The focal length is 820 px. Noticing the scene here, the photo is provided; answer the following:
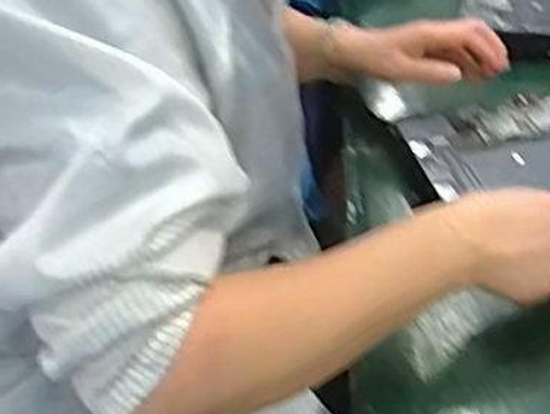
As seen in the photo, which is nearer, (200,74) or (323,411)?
(200,74)

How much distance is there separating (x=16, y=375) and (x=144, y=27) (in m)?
0.29

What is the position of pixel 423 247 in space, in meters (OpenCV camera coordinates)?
(0.092, 0.025, 0.509)

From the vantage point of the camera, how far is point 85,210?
1.440 feet

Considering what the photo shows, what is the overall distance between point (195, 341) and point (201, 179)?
8.8cm

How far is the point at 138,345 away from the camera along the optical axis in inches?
17.77

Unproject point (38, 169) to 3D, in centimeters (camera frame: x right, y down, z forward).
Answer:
(-13.0, -2.1, 46.1)

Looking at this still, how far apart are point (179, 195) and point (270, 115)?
0.17 m

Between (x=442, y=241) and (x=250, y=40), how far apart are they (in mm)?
188

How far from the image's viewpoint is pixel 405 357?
58.0 cm

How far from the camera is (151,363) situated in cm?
45.3

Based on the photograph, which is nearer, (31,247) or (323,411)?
(31,247)

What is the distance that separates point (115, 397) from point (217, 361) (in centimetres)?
5.8

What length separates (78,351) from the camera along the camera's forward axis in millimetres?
453

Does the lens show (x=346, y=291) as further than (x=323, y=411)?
No

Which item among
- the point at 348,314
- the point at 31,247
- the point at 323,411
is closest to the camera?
the point at 31,247

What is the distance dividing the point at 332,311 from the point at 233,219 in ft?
0.47

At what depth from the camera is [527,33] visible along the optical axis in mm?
909

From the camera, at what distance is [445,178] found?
0.72 meters

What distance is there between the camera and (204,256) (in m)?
0.47

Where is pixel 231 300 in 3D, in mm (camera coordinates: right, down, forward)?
(-25, 52, 473)

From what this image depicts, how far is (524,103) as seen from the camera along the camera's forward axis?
0.78 metres

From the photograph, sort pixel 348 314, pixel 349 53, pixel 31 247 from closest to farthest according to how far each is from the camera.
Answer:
pixel 31 247, pixel 348 314, pixel 349 53
